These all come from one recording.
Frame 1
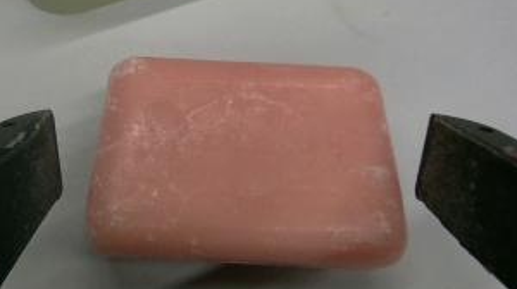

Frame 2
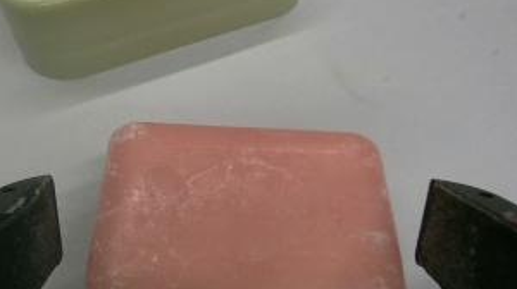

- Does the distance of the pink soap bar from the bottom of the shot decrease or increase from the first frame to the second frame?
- Decrease
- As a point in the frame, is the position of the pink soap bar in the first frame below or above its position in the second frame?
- Above
